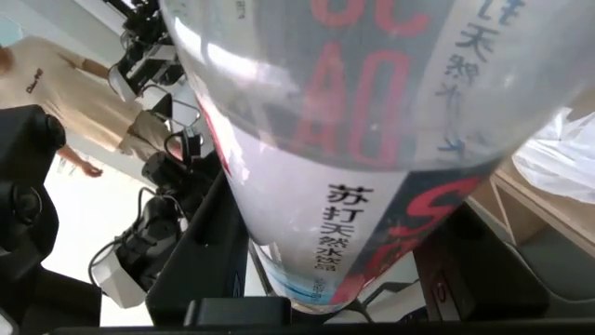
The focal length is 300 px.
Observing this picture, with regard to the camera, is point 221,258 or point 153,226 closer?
point 221,258

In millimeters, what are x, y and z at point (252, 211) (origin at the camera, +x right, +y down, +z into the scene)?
(-11, 11, 76)

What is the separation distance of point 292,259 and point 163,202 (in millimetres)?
522

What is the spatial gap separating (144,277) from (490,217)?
1.022 m

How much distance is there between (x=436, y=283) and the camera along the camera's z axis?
0.087 metres

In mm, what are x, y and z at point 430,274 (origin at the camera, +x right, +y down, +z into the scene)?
(40, 32, 90)

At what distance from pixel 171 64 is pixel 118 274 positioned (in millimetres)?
1019

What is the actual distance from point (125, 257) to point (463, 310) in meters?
0.613

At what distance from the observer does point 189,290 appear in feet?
0.233

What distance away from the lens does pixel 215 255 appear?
0.080 m

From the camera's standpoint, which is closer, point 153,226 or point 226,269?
point 226,269

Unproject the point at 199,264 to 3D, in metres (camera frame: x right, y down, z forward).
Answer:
(-0.025, 0.025, 0.077)

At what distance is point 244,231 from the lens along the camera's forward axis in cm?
9.6

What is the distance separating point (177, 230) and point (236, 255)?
541 mm

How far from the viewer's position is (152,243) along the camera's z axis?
1.849ft

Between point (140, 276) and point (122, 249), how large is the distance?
7.5 cm

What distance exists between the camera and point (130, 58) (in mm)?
1181

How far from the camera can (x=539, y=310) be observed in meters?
0.066

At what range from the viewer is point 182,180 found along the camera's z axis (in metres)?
0.535

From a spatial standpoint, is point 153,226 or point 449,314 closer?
point 449,314

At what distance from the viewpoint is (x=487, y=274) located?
0.072 m
